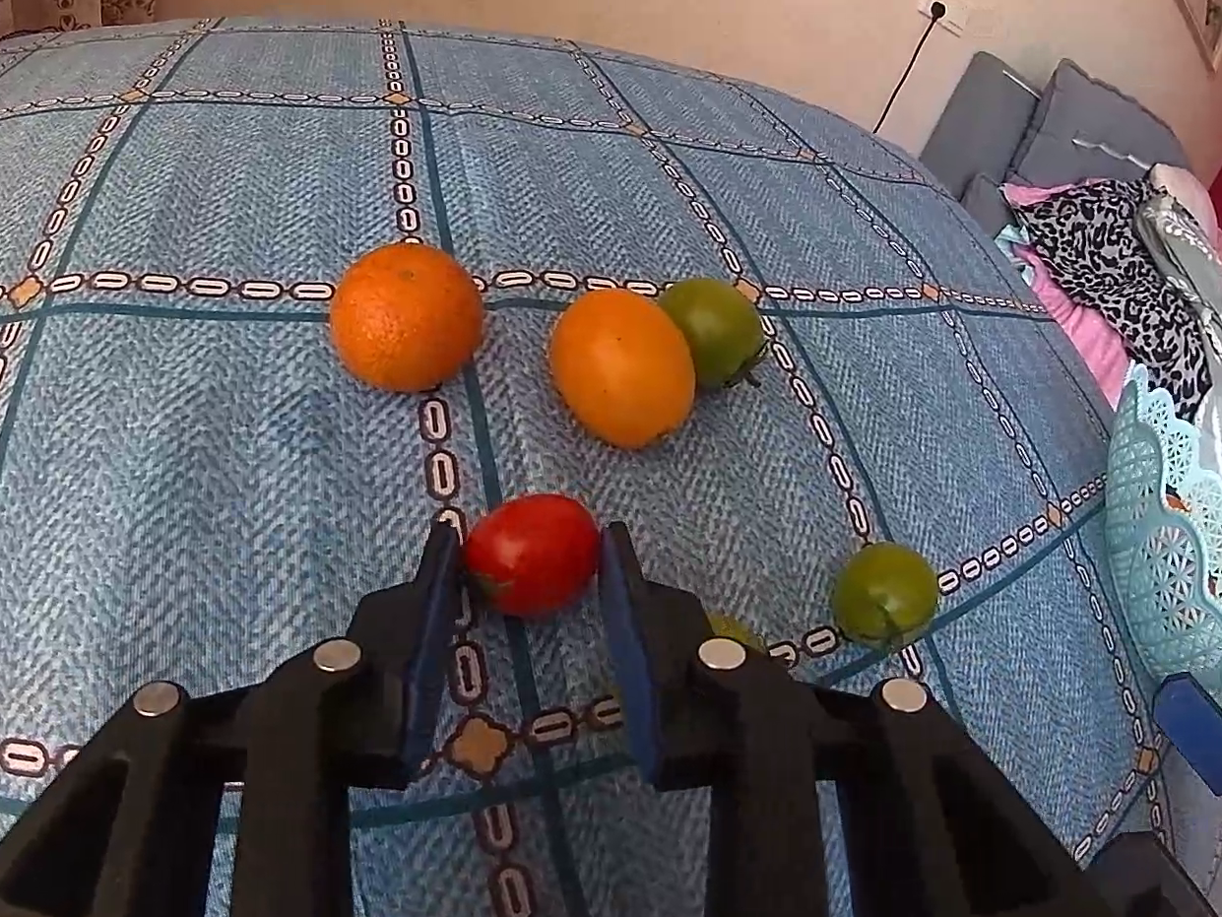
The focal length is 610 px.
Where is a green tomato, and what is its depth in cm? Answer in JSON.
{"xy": [714, 316], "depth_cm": 16.4}
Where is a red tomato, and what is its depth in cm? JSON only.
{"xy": [533, 552], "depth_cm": 11.0}
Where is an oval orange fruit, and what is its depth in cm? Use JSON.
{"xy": [408, 311], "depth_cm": 13.8}
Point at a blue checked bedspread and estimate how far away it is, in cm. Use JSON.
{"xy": [63, 449], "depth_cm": 11.4}
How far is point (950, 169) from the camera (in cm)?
114.4
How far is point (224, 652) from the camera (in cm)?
10.2
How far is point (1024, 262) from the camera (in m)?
1.01
